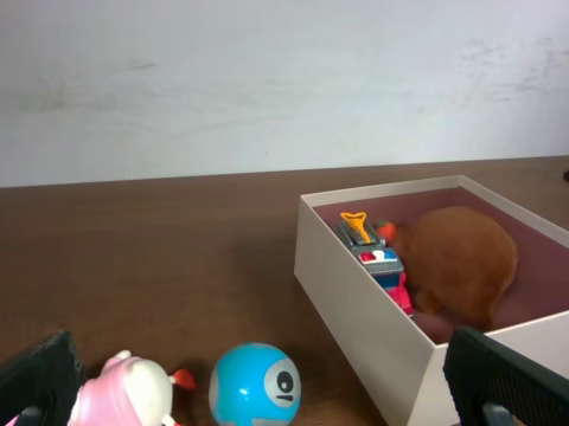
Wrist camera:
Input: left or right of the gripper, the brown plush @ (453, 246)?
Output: Right.
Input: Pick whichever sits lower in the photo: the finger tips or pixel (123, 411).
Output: Pixel (123, 411).
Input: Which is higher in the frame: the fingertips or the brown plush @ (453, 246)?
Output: The brown plush @ (453, 246).
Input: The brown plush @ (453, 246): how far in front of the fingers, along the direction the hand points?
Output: ~22.1 centimetres.
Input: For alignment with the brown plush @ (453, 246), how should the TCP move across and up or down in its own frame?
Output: 16.5 centimetres to the right, then 10.3 centimetres down.
